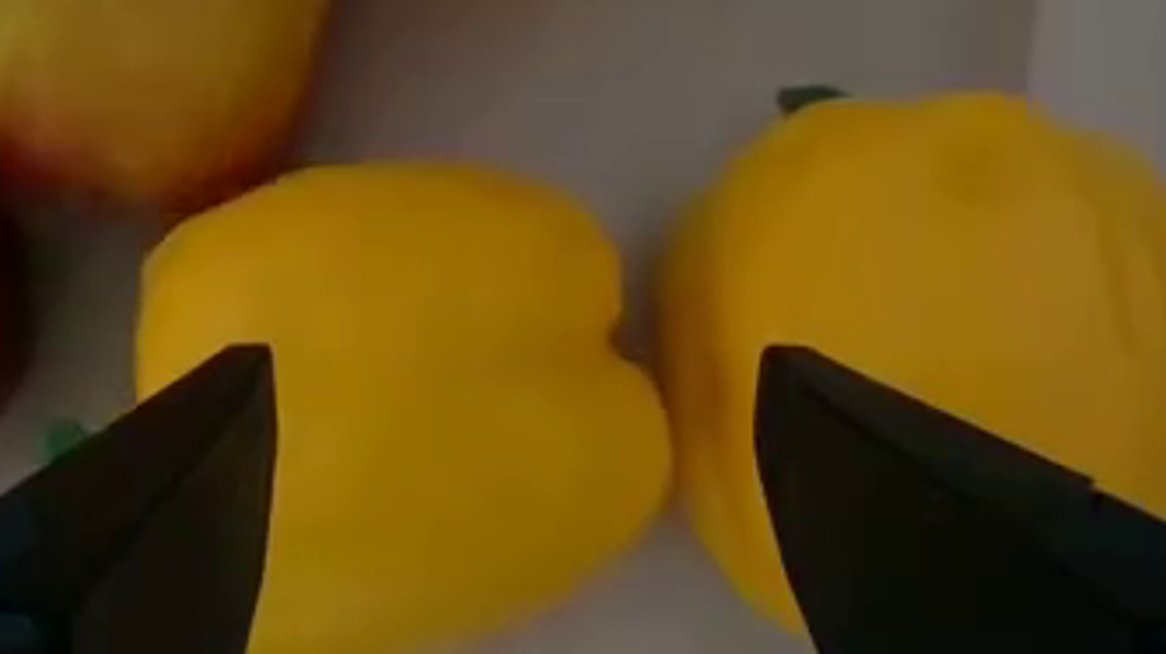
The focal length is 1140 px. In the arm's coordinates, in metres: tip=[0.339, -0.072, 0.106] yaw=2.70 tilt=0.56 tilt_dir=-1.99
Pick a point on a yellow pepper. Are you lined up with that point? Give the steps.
Yellow pepper: at (390, 403)
Where the gripper would land: (509, 419)
Gap right in the picture ≈ -0.016 m
Gap up in the picture ≈ 0.003 m
Picture right, in the arm's axes = (cos(yaw), sin(yaw)) = (cos(2.70), sin(2.70)) = (-0.904, 0.427)
Picture up, in the arm's axes = (-sin(yaw), cos(yaw)) = (-0.427, -0.904)
Move = gap right × picture right + gap up × picture up = -0.016 × (-0.904, 0.427) + 0.003 × (-0.427, -0.904) = (0.013, -0.010) m
New position = tip + move = (0.339, -0.072) + (0.013, -0.010) = (0.352, -0.082) m
Distance to move = √(0.013² + (-0.010)²) = 0.016 m
Lined up (within 0.02 m)? 0.016 < 0.02, so yes
